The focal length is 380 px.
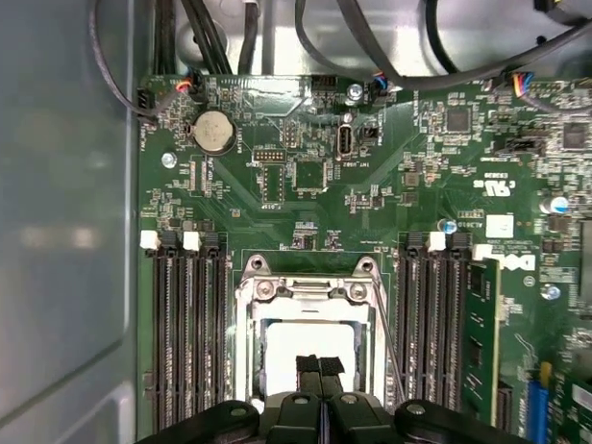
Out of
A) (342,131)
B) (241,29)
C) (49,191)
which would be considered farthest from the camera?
(241,29)

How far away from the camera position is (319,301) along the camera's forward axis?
187 mm

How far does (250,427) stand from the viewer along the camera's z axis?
3.92 inches

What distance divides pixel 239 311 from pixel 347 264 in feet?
0.196

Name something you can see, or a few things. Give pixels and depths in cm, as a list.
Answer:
- green circuit board (305,201): 19.4 cm
- cpu socket (305,289): 18.8 cm
- round shiny coin battery (213,132): 18.8 cm

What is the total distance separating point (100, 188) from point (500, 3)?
0.735ft

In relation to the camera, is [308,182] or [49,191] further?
[308,182]

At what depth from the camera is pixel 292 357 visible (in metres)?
0.183

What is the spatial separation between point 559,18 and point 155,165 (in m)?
0.205

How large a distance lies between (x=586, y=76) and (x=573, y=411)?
168 mm

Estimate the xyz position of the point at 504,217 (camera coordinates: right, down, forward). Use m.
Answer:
(0.105, -0.002, 0.190)

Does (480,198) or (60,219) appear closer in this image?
(60,219)

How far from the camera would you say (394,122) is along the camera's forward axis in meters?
0.192

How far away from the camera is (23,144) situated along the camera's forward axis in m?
0.120

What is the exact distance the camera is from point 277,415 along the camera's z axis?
0.344 feet

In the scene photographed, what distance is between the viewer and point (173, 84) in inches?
7.67

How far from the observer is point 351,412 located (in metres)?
0.104

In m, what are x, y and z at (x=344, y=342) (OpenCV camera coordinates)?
(0.024, 0.059, 0.185)
